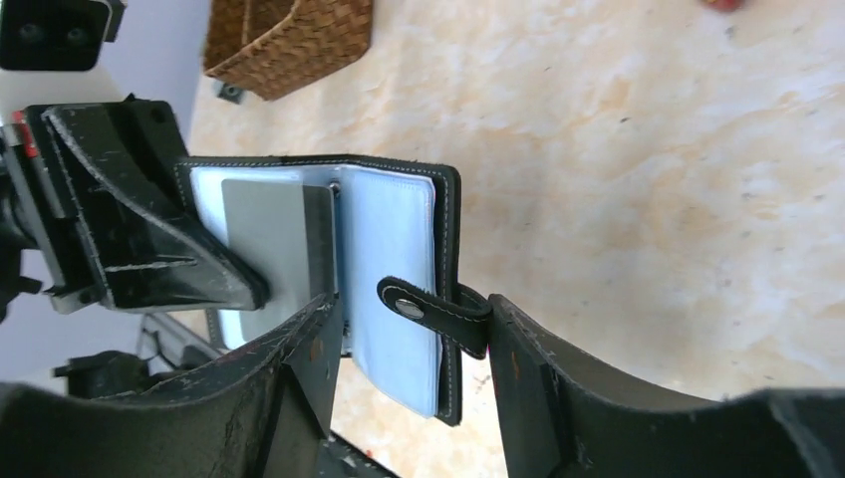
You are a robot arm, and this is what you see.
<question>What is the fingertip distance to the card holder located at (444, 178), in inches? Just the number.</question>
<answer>1.7</answer>
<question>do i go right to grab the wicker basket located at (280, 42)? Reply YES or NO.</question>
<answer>NO</answer>
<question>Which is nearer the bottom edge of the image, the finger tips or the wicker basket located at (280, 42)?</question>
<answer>the finger tips</answer>
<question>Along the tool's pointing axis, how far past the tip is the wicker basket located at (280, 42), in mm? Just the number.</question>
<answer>305</answer>
